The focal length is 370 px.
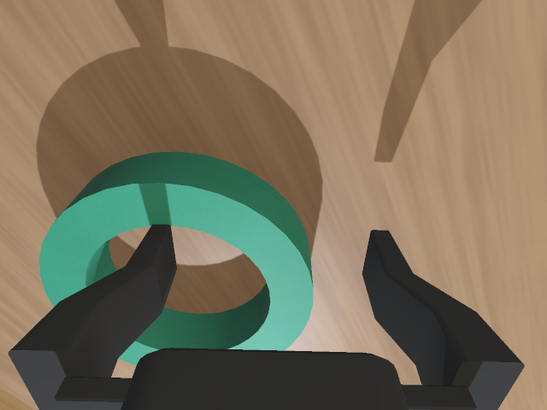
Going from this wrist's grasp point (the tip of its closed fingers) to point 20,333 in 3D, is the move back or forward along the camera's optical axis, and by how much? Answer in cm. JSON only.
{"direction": "forward", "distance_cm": 7.0}

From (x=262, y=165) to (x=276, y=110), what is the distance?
0.023 m

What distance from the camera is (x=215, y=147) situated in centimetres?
14.2

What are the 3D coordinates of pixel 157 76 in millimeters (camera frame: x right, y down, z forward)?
(-40, -44, 128)

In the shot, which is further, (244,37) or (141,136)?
(141,136)

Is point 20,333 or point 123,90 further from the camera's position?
point 20,333

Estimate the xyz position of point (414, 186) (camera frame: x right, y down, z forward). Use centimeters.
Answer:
(5.7, -0.7, 15.0)

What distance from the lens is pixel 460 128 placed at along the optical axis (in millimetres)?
136

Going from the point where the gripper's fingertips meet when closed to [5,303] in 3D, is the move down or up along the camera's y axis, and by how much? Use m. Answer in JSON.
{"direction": "down", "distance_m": 0.035}

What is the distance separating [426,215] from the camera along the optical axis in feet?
0.517

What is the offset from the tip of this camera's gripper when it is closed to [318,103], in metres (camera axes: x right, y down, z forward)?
(0.017, -0.053, -0.006)

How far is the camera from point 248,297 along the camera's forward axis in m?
0.188

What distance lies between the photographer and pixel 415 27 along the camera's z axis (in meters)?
0.118

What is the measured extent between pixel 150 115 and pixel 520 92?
131mm

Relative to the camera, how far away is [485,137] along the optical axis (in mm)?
137

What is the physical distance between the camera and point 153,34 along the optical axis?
121 mm

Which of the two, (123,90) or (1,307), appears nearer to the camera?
(123,90)

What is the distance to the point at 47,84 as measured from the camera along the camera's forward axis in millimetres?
131

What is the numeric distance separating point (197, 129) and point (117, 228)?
4.6 cm

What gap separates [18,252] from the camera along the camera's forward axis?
17.5 cm

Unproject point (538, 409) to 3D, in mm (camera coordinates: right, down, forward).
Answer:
(171, 132, 239)

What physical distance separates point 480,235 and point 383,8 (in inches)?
4.13

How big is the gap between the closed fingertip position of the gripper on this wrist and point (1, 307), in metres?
0.159

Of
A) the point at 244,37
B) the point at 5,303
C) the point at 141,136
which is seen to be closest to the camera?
the point at 244,37

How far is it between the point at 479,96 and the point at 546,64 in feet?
0.070

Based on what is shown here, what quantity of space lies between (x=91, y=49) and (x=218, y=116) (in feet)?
0.152

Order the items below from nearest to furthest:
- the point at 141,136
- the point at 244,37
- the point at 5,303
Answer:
the point at 244,37 < the point at 141,136 < the point at 5,303
